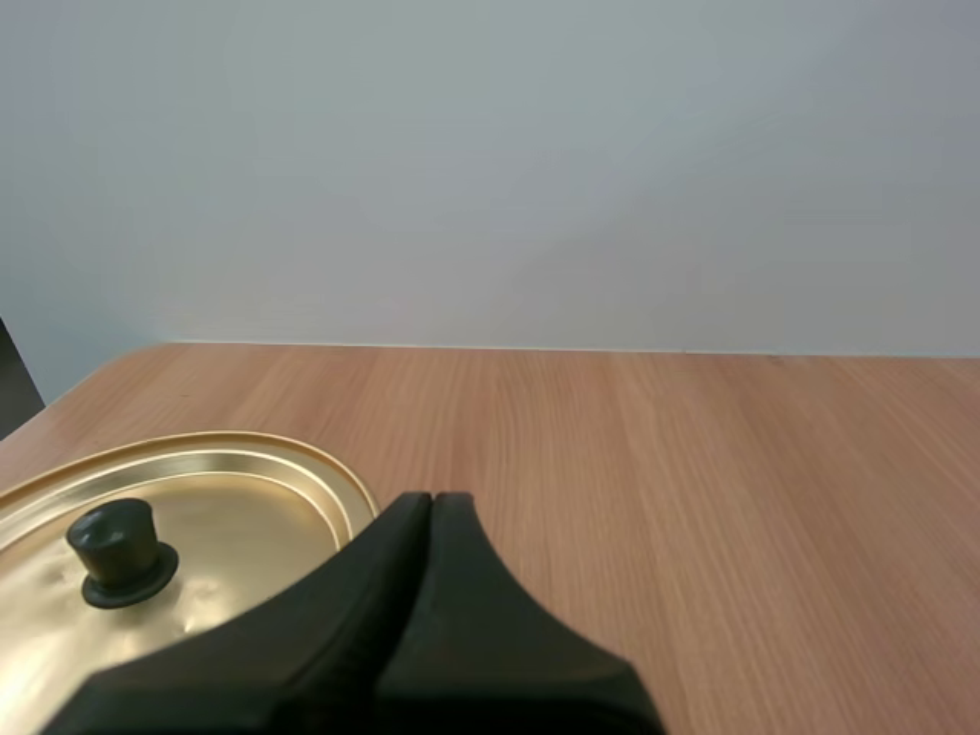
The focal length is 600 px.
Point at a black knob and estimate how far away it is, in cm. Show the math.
Location: (117, 548)
Endpoints: (104, 504), (139, 601)
Size in pixels = √((139 - 104)² + (601 - 504)²) = 103 px
True size ≈ 3.2 cm
Depth = focal length × true size / size in pixels = 600 × 3.2 / 103 = 18.6 cm
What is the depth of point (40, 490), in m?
0.237
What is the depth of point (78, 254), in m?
0.486
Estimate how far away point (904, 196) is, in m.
0.429
